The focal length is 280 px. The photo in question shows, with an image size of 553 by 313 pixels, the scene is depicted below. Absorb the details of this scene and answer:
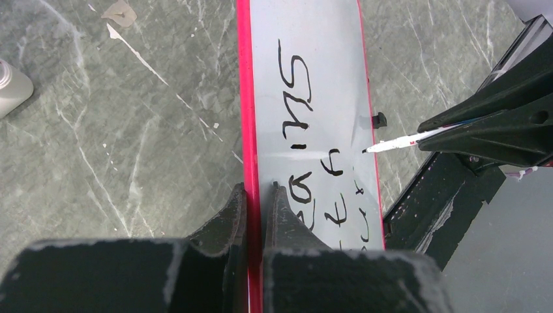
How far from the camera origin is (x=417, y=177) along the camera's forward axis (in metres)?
0.433

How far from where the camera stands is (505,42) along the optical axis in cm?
53.0

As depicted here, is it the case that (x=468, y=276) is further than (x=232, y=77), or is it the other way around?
(x=468, y=276)

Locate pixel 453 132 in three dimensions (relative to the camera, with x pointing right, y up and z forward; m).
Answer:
(0.135, 0.020, 0.212)

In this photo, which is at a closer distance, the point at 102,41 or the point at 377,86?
the point at 102,41

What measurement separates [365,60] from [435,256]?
0.309m

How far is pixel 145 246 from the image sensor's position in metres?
0.035

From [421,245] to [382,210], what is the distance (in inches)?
3.19

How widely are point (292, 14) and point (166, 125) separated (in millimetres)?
212

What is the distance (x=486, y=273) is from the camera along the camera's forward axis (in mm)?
443

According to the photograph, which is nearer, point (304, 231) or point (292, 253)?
point (292, 253)

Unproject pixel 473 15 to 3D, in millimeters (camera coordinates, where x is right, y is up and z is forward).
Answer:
(365, 265, 515)

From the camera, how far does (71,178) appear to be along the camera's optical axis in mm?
302

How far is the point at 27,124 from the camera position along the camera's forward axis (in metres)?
0.297

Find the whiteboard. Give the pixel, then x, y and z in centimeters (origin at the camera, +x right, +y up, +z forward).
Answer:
(313, 39), at (3.0, 9.4, 22.3)

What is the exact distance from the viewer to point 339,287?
32 mm

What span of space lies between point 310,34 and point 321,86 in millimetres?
41

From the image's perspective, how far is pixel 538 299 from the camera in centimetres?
46.7
